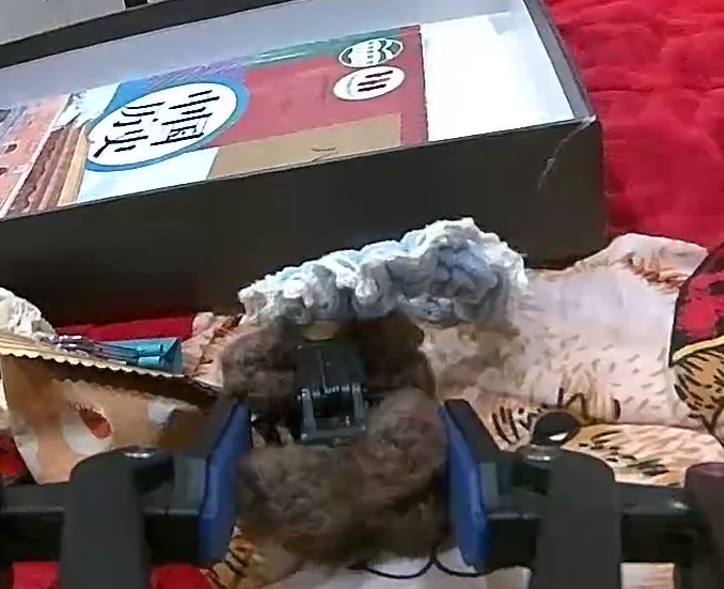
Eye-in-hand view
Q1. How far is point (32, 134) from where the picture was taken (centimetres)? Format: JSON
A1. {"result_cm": 37.2}

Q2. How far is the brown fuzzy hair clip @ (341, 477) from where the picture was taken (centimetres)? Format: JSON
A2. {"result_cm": 12.9}

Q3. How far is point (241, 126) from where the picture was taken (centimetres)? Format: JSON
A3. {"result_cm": 32.5}

